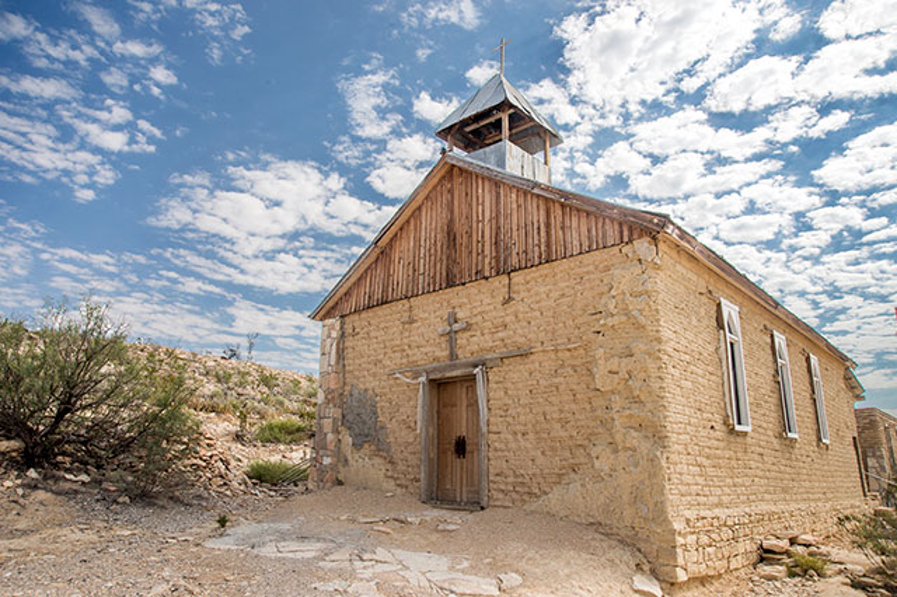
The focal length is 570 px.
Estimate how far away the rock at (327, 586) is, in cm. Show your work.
Edges: (312, 584), (347, 587)
Physical size ≈ 32.6 cm
Size in the image = √((347 − 312)² + (587 − 584)²) = 35 px
Distance = focal length × physical size ÷ size in the image = 570 × 32.6 ÷ 35 = 530.9 cm
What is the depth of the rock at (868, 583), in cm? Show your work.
Edges: (852, 580), (882, 587)
Physical size ≈ 39.1 cm
Size in the image = √((882 − 852)² + (587 − 580)²) = 31 px
Distance = focal length × physical size ÷ size in the image = 570 × 39.1 ÷ 31 = 718.9 cm
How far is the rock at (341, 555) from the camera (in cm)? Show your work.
Edges: (324, 556), (354, 556)
Physical size ≈ 33.3 cm
Size in the image = 354 − 324 = 30 px
Distance = focal length × physical size ÷ size in the image = 570 × 33.3 ÷ 30 = 632.7 cm
